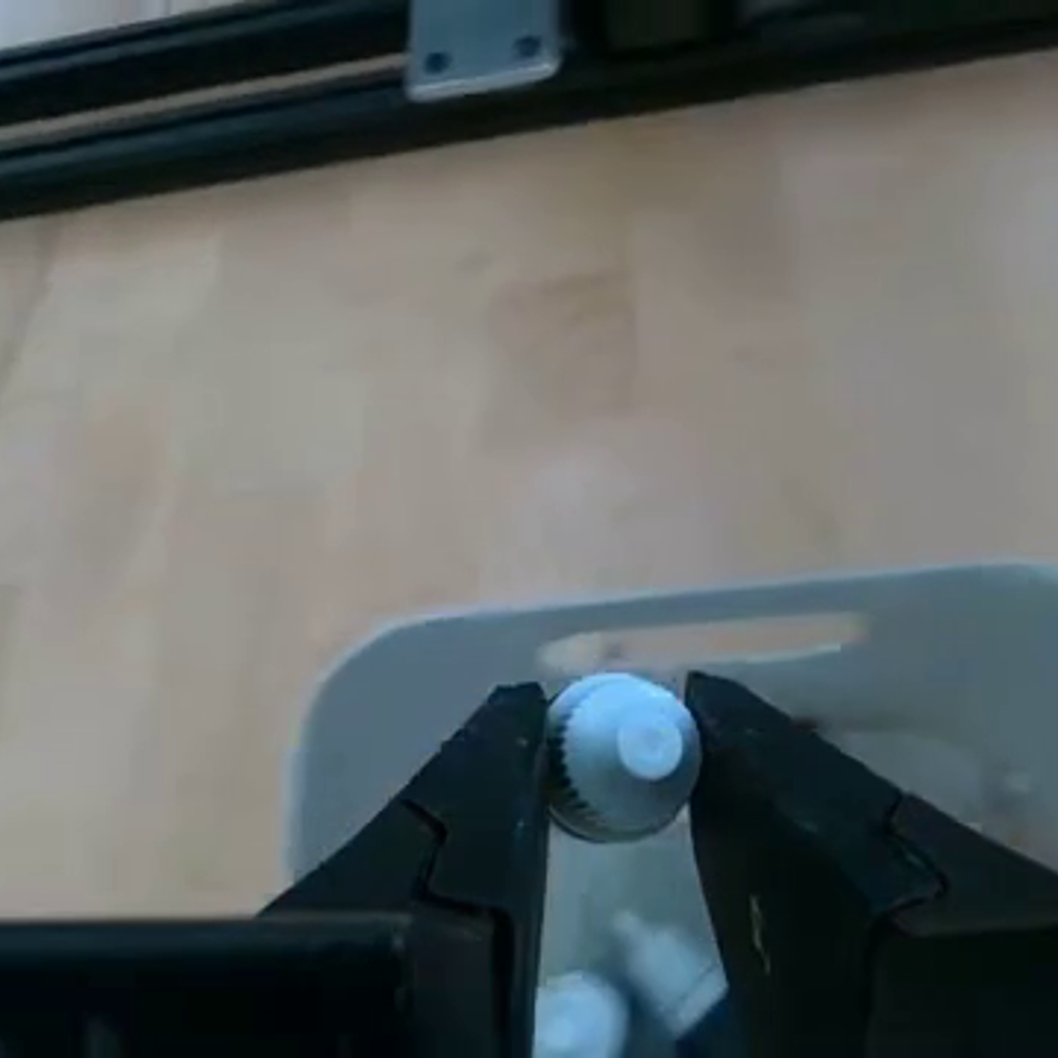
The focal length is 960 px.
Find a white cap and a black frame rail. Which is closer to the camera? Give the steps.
White cap: pixel (624, 739), depth: about 9.3 cm
Black frame rail: pixel (292, 63), depth: about 33.4 cm
Comparison: 9.3 < 33.4
Closer: white cap
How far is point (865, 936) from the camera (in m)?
0.061
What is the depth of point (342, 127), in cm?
31.4
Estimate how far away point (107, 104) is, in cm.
35.1
